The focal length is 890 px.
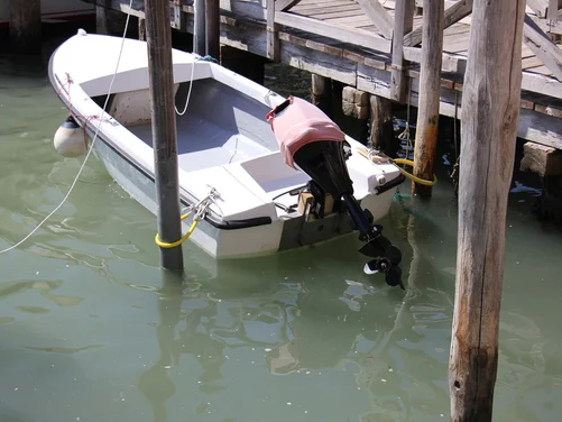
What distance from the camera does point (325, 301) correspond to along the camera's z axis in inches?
227

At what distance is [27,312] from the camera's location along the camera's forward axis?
5552 mm

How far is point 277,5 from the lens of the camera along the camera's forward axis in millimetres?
8078

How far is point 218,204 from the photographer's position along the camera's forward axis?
597 centimetres

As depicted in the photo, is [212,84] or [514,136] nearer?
[514,136]

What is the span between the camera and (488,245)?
384 centimetres

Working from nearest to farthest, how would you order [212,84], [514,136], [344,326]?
[514,136]
[344,326]
[212,84]

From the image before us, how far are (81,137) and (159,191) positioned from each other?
151 centimetres

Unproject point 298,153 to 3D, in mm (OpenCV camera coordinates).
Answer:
(118, -379, 5816)

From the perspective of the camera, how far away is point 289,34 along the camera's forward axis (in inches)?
325

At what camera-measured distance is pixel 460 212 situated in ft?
12.7

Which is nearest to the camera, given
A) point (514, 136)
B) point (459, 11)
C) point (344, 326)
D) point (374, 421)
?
point (514, 136)

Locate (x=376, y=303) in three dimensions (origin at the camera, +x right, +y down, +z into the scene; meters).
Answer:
(0.62, 0.60, 5.72)

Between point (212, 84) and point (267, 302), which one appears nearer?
point (267, 302)

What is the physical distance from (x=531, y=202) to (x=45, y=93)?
218 inches

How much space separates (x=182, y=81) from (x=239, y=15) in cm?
130

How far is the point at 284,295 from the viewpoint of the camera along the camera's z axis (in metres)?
5.83

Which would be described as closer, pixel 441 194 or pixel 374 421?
pixel 374 421

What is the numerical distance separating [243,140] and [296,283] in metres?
2.13

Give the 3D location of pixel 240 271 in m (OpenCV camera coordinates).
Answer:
(-0.28, 0.41, 6.09)

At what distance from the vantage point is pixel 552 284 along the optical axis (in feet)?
19.5

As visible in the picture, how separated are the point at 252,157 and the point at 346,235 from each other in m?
1.09

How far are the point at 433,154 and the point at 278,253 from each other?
1552 millimetres
